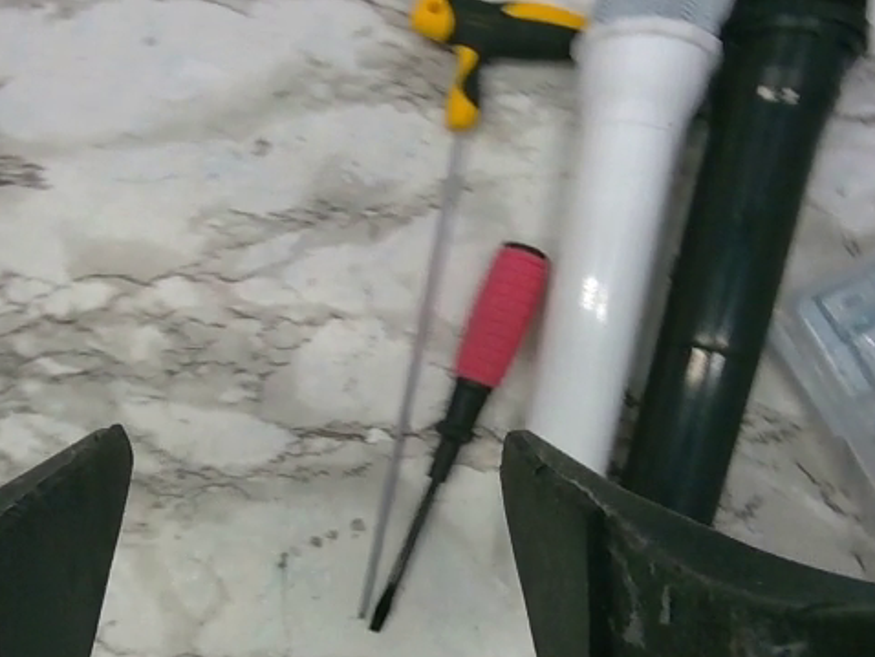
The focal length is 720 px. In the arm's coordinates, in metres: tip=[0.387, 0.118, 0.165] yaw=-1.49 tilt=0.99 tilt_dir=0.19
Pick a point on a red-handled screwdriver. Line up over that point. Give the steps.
Red-handled screwdriver: at (500, 317)
Going straight down, the gripper lands at: (387, 441)
Offset right in the image ~ 0.046 m
Offset up in the image ~ 0.046 m
Image right, in the arm's axes = (cos(yaw), sin(yaw)) = (cos(-1.49), sin(-1.49)) = (0.081, -0.997)
Image up, in the arm's axes = (-sin(yaw), cos(yaw)) = (0.997, 0.081)
Move = offset right * image right + offset up * image up = 0.046 * (0.081, -0.997) + 0.046 * (0.997, 0.081) = (0.050, -0.042) m
Target = tip + move = (0.387, 0.118) + (0.050, -0.042) = (0.437, 0.076) m
Distance to move = sqrt(0.050**2 + (-0.042)**2) = 0.065 m
Lined up to begin with (within 0.02 m)? 0.065 >= 0.02, so no
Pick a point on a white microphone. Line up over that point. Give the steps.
White microphone: at (625, 220)
Going straight down, the gripper lands at: (387, 441)
Offset right in the image ~ 0.089 m
Offset up in the image ~ 0.076 m
Image right, in the arm's axes = (cos(yaw), sin(yaw)) = (cos(-1.49), sin(-1.49)) = (0.081, -0.997)
Image up, in the arm's axes = (-sin(yaw), cos(yaw)) = (0.997, 0.081)
Move = offset right * image right + offset up * image up = 0.089 * (0.081, -0.997) + 0.076 * (0.997, 0.081) = (0.083, -0.083) m
Target = tip + move = (0.387, 0.118) + (0.083, -0.083) = (0.470, 0.035) m
Distance to move = sqrt(0.083**2 + (-0.083)**2) = 0.117 m
Lined up to begin with (within 0.02 m)? 0.117 >= 0.02, so no
